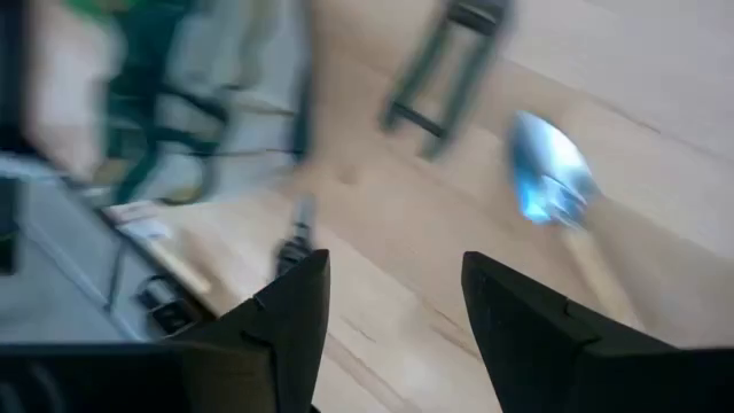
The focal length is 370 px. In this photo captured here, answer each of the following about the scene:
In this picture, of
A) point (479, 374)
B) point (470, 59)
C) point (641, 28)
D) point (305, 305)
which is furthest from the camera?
point (479, 374)

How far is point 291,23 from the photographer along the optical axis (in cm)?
26.8

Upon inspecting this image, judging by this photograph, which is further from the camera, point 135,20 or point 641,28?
point 641,28

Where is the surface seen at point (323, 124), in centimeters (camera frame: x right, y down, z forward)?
(-3.5, -6.9, 32.0)

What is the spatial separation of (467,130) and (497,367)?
0.20m

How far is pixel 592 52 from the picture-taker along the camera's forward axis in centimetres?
22.2

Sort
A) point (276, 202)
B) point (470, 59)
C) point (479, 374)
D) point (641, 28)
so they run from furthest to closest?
point (276, 202) → point (479, 374) → point (470, 59) → point (641, 28)

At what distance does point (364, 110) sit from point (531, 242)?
161 millimetres

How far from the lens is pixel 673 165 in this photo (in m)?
0.21

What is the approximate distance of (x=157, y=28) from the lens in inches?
7.65

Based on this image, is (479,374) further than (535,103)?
Yes

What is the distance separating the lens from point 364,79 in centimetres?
29.5

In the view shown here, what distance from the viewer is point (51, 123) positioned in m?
0.54

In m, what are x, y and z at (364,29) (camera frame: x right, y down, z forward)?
(-0.001, -0.136, 0.287)

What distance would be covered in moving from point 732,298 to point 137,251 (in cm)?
58.3

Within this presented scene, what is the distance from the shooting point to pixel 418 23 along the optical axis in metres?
0.27

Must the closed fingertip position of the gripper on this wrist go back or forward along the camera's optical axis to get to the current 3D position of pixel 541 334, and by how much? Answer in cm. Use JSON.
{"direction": "back", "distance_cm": 4.1}

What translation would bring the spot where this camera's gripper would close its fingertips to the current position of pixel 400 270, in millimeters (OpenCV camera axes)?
(19, 36, 202)

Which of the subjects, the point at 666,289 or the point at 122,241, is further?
the point at 122,241

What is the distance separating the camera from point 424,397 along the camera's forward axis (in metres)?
0.32

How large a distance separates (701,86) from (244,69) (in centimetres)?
26.1

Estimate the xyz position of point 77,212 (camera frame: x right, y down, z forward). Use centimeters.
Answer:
(-42.6, 1.3, 54.5)

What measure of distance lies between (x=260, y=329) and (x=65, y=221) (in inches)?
26.47

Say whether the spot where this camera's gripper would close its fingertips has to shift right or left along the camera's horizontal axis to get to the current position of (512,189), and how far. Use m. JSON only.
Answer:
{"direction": "right", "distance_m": 0.092}

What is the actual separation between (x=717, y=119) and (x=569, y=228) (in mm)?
95

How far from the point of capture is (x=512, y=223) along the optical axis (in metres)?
0.26

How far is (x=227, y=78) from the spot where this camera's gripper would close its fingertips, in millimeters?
181
